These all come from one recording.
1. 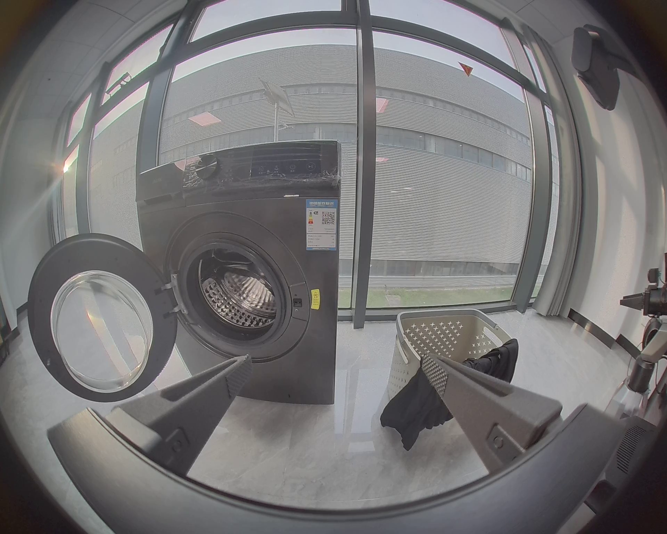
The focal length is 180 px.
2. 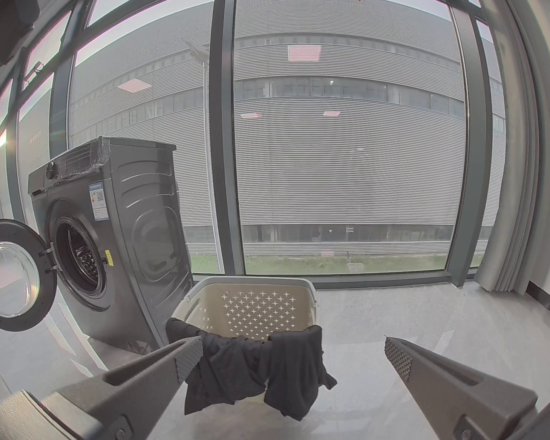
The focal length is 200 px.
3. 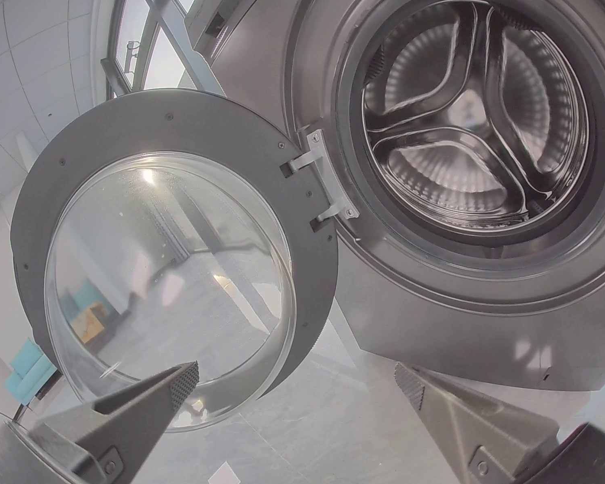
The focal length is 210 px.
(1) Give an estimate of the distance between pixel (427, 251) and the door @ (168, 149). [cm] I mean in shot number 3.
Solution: 33.6
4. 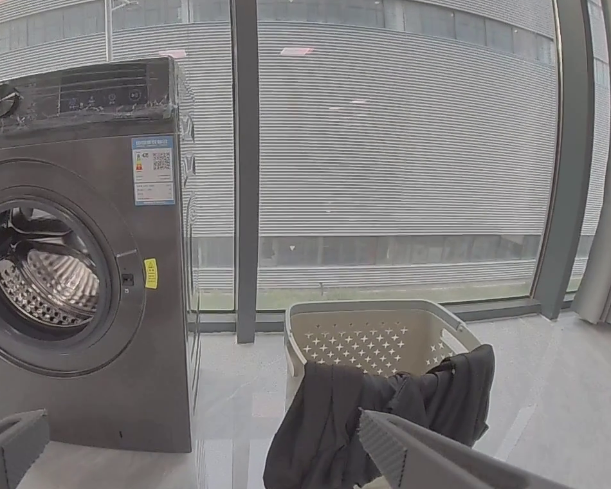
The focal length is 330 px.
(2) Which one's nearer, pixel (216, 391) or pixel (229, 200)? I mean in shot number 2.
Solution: pixel (216, 391)
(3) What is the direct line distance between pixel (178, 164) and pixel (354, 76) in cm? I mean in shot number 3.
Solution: 20.8
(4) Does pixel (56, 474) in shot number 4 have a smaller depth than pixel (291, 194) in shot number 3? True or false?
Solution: false
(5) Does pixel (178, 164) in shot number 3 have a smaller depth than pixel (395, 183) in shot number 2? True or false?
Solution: true
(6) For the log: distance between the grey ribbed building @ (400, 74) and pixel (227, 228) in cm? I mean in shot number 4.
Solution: 86.0
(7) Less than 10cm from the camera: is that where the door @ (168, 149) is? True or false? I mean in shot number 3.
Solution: false
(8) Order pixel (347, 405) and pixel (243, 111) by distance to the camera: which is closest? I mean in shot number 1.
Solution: pixel (347, 405)
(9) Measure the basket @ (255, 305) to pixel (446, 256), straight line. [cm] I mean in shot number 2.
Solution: 135.0
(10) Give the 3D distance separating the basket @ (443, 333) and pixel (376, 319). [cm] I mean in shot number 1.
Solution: 54.3
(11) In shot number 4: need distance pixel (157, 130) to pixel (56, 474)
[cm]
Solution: 77.7
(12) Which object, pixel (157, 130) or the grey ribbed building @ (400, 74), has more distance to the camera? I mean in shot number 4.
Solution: grey ribbed building @ (400, 74)
